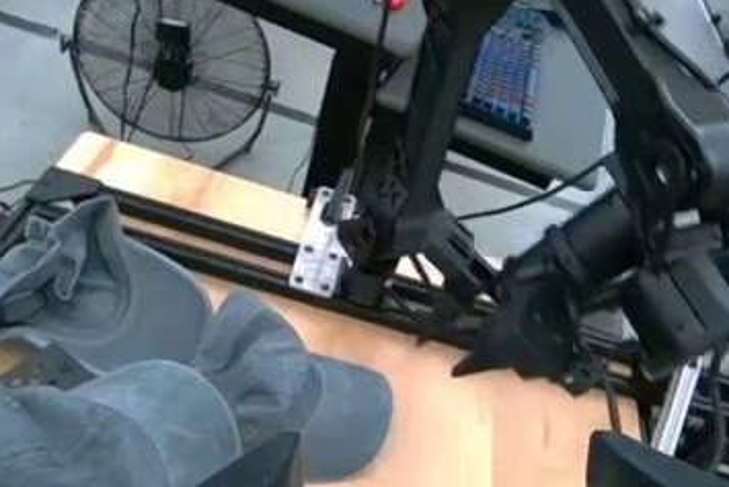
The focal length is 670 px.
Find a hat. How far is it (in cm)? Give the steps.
Position in the image: (81, 290)
Edge pixels: (2, 257), (208, 313)
Size in the image = √((208 − 2)² + (313 − 257)²) = 213 px
True size ≈ 19.7 cm
Depth = focal length × true size ÷ size in the image = 670 × 19.7 ÷ 213 = 62.0 cm
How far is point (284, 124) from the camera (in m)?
2.35
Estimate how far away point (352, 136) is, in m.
1.05
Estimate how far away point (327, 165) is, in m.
1.10
